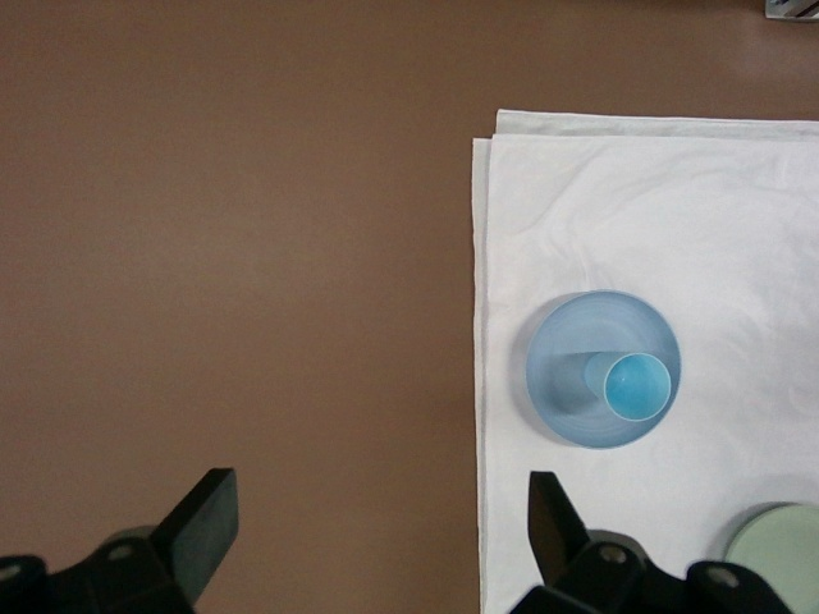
Width of the cup please. Answer in a sentence.
Answer:
The width across the cup works out to 0.090 m.
What does the plate measure across? Answer in a sentence.
Answer:
The plate has a width of 0.201 m.
What is the true 3D distance from the plate at pixel (568, 371) to the cup at pixel (637, 385)? Answer in a sentence.
Answer:
A straight line from the plate to the cup would be 0.081 m long.
Where along the depth axis is the cup, counting from the camera? Answer in a sentence.
Answer:
The z-distance from the camera to the cup is 0.586 m.
